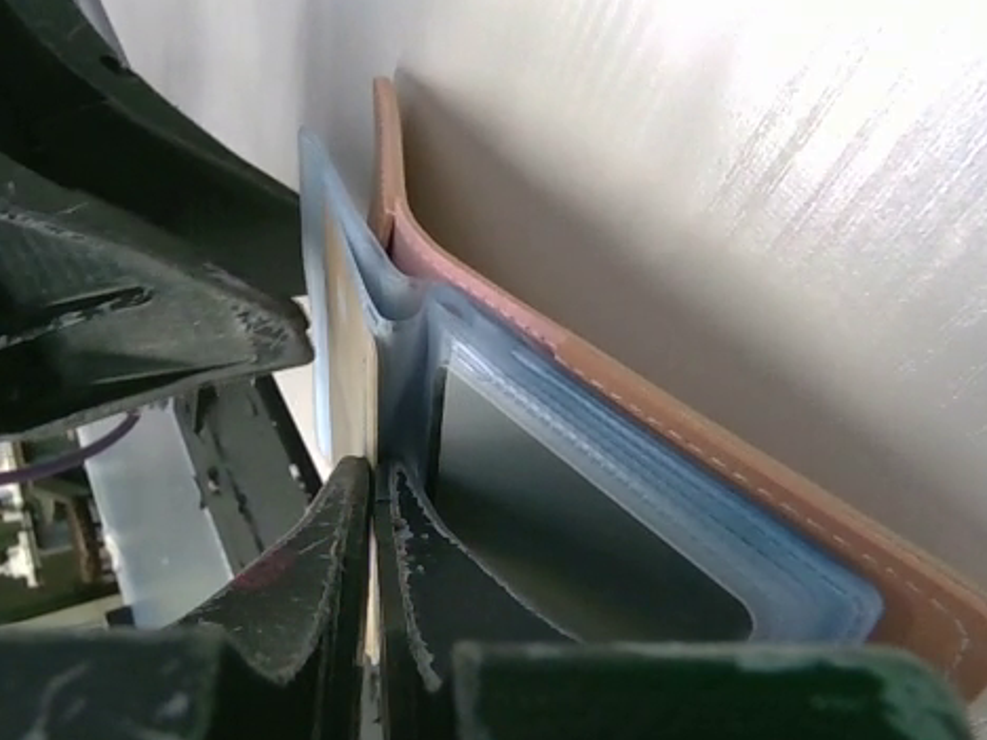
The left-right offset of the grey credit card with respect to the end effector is 27 millimetres right.
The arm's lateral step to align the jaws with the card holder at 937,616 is 62 millimetres right.
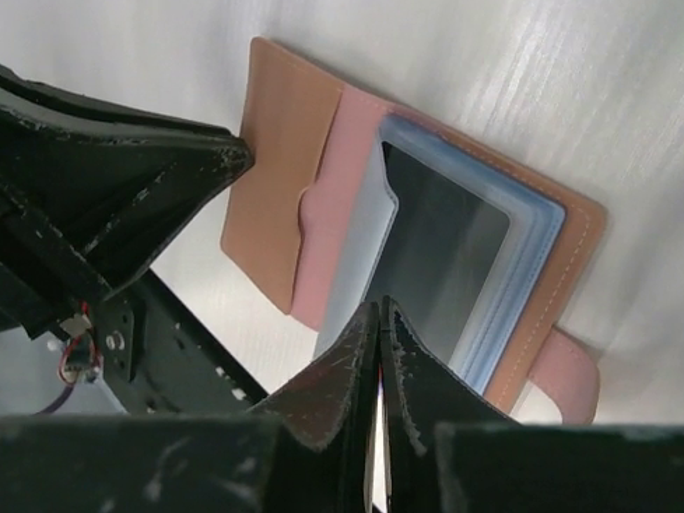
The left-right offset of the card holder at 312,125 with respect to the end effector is 27 millimetres left.
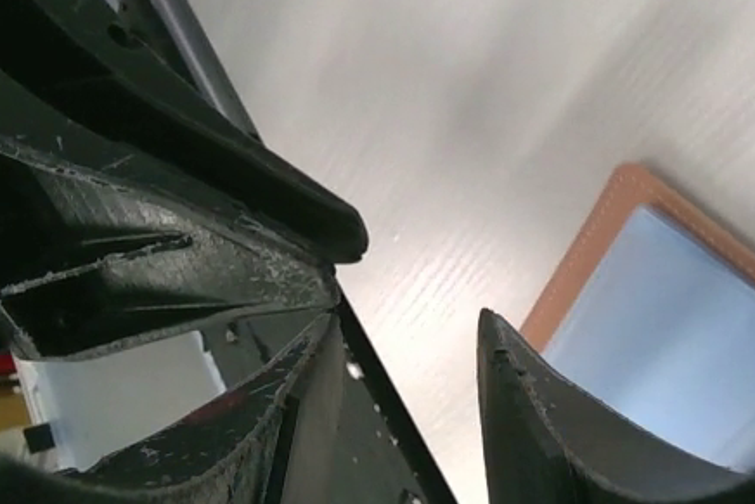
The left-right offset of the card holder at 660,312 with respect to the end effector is 67 millimetres right.
